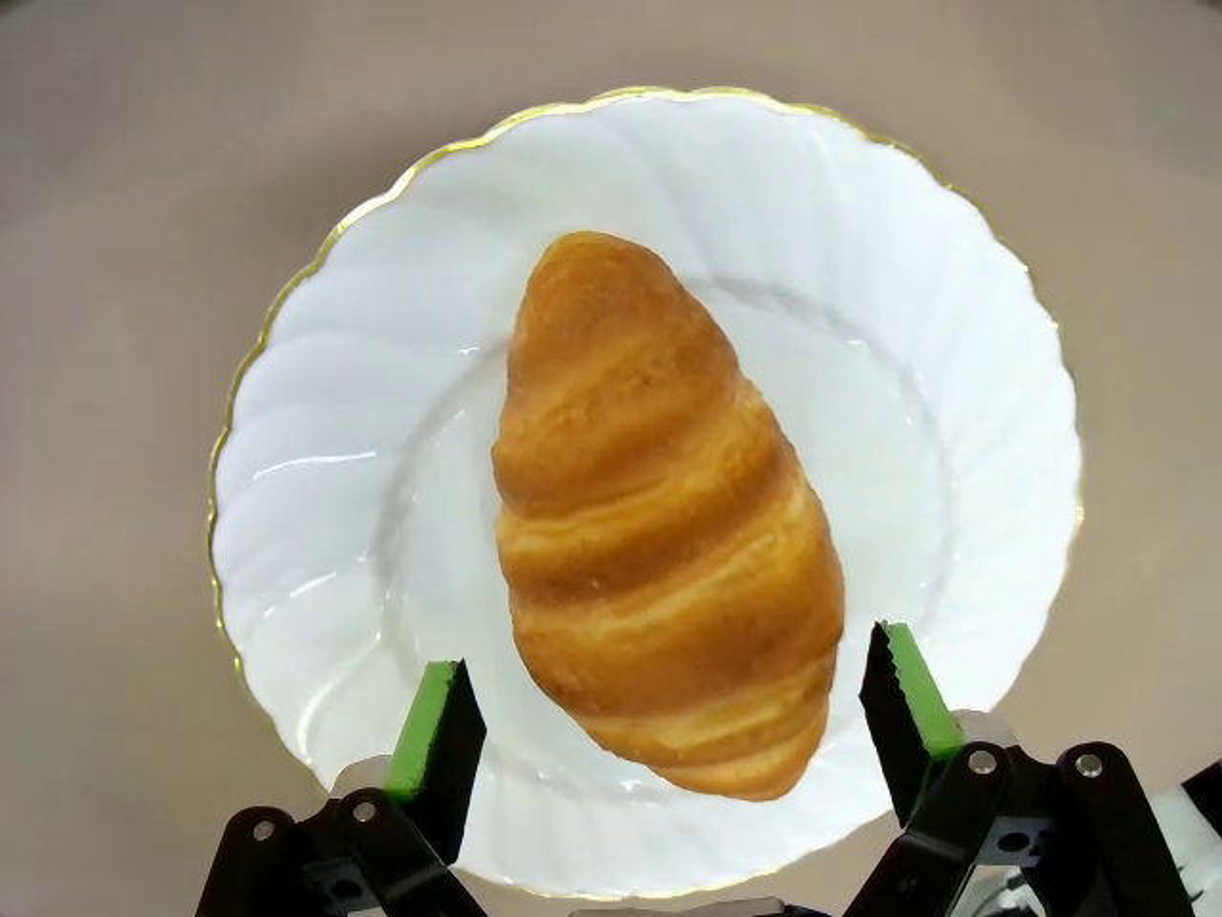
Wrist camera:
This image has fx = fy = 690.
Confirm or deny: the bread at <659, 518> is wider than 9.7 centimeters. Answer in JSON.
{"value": false}
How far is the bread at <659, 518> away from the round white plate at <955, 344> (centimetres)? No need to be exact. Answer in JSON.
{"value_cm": 9}
